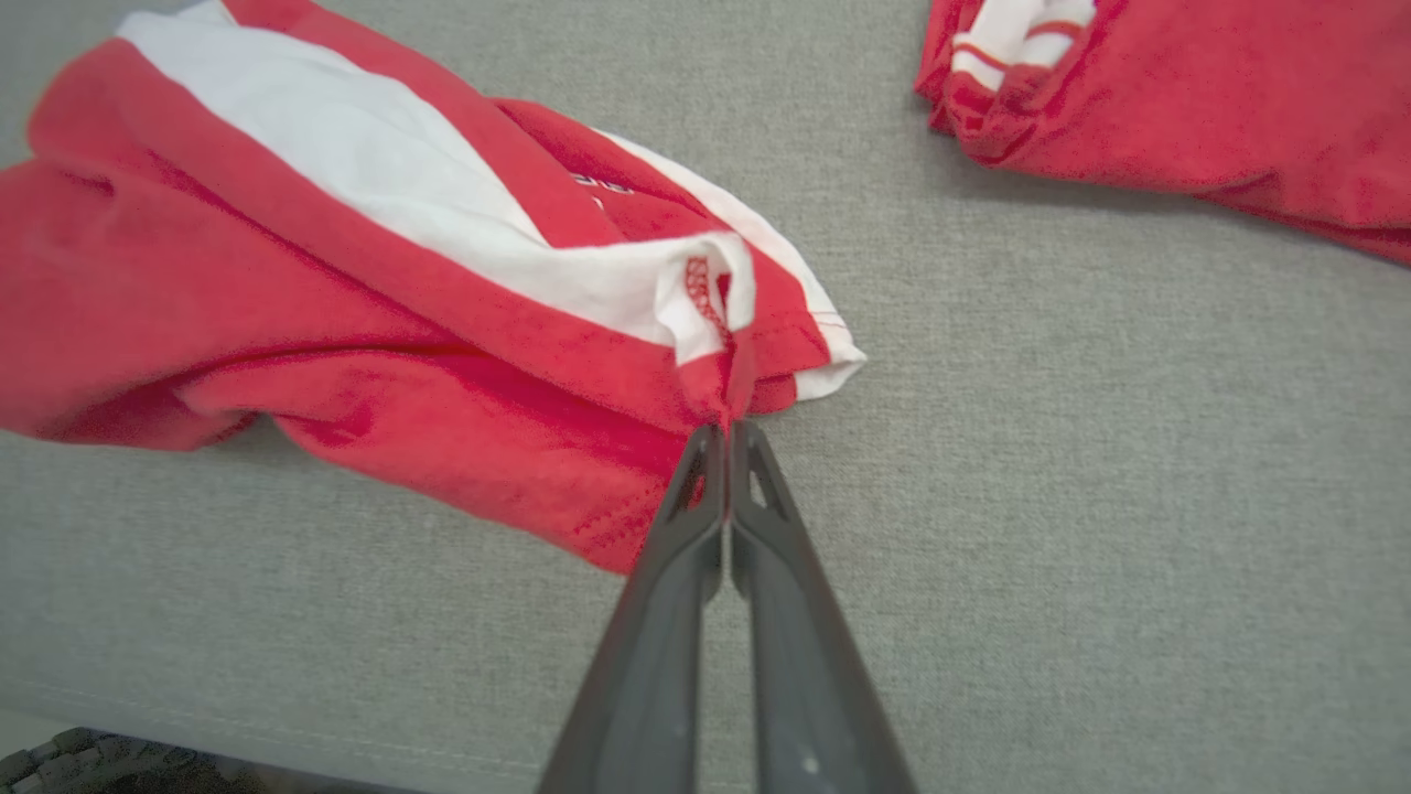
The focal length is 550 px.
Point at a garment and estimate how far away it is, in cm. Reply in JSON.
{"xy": [331, 244], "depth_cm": 11.6}
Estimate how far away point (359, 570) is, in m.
0.17
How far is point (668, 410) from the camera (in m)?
0.12
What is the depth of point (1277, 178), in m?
0.16
